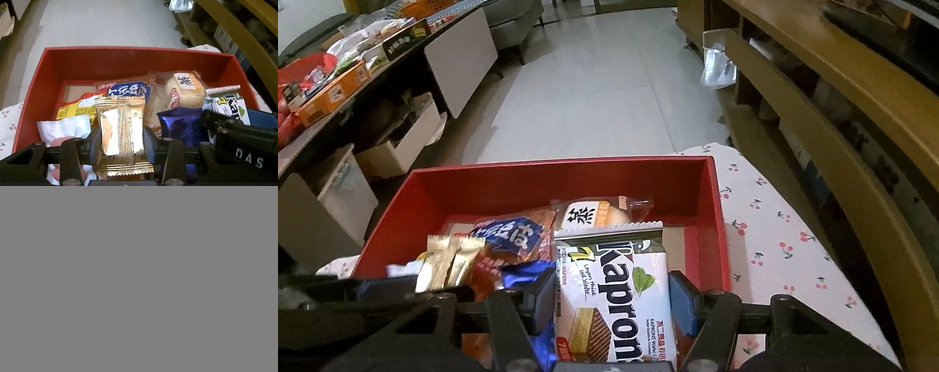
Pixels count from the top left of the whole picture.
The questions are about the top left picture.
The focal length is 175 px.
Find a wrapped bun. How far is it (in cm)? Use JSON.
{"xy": [185, 90], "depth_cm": 20.9}
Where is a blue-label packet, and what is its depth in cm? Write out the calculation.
Location: (129, 90)
Endpoints: (110, 87), (149, 91)
Size in pixels = √((149 − 110)² + (91 − 87)²) = 39 px
Actual size ≈ 5.3 cm
Distance from the camera = focal length × actual size ÷ size in pixels = 175 × 5.3 ÷ 39 = 23.8 cm
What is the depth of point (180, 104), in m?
0.20
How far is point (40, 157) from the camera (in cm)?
7.7
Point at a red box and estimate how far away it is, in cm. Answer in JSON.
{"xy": [82, 61], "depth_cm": 24.4}
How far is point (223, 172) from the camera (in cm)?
6.0
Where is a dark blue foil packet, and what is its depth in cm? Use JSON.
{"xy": [183, 125], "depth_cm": 17.3}
